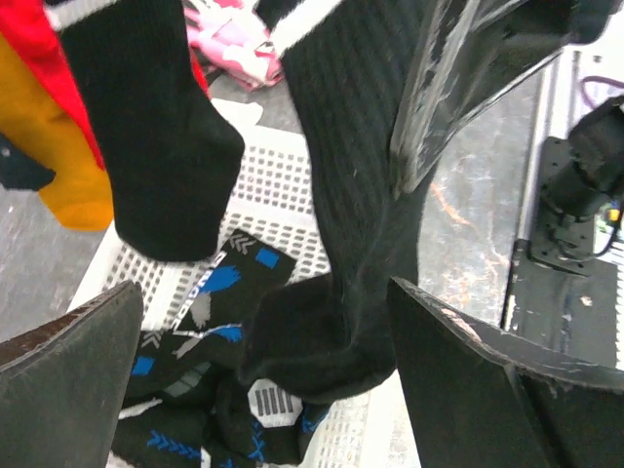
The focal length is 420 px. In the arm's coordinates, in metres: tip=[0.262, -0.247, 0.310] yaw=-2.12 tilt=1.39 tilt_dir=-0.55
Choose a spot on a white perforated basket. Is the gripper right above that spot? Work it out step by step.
White perforated basket: pixel (271, 202)
Going straight down, the gripper lands at: (272, 401)
Gap right in the picture ≈ 0.001 m
Gap up in the picture ≈ 0.217 m
Picture right, in the arm's axes = (cos(yaw), sin(yaw)) = (cos(-2.12), sin(-2.12)) = (-0.522, -0.853)
Picture up, in the arm's axes = (-sin(yaw), cos(yaw)) = (0.853, -0.522)
Move = gap right × picture right + gap up × picture up = 0.001 × (-0.522, -0.853) + 0.217 × (0.853, -0.522) = (0.185, -0.114) m
New position = tip + move = (0.262, -0.247) + (0.185, -0.114) = (0.447, -0.361) m
Length of the move = √(0.185² + (-0.114)²) = 0.217 m
Lined up (within 0.02 m)? 0.217 ≥ 0.02, so no
